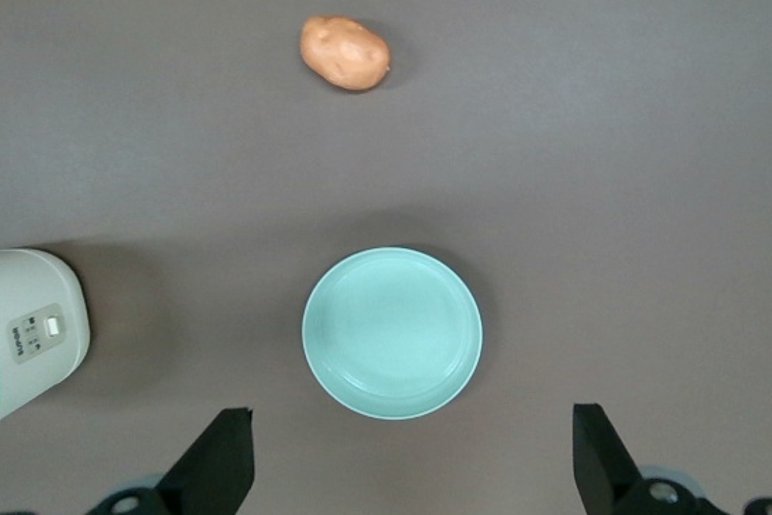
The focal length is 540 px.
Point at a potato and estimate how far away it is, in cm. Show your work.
Position in the image: (338, 47)
Edges: (303, 25), (383, 78)
Span in the image = √((383 - 303)² + (78 - 25)²) = 96 px
Physical span ≈ 9.2 cm
Distance = focal length × physical span / span in the image = 540 × 9.2 / 96 = 51.8 cm
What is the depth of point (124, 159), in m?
0.600
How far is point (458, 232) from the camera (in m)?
0.606
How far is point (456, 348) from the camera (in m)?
0.615
